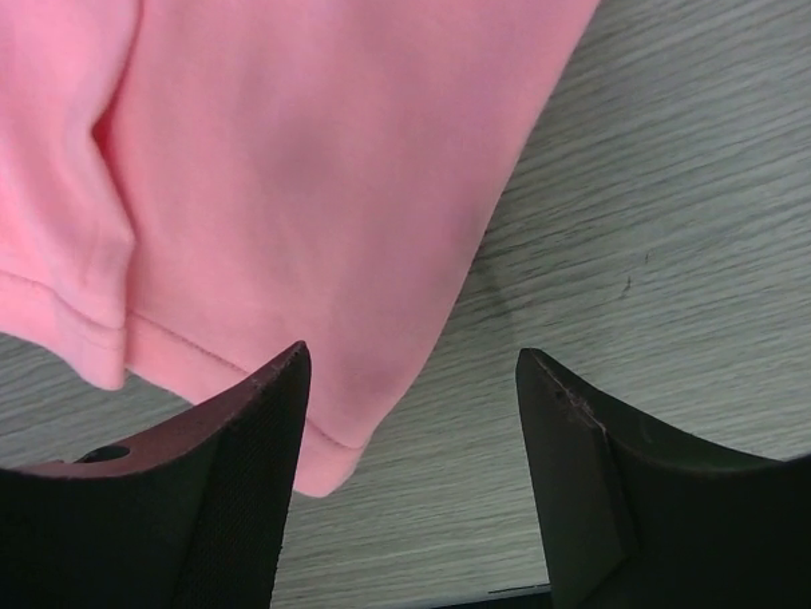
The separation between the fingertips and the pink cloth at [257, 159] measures 7.2 centimetres.
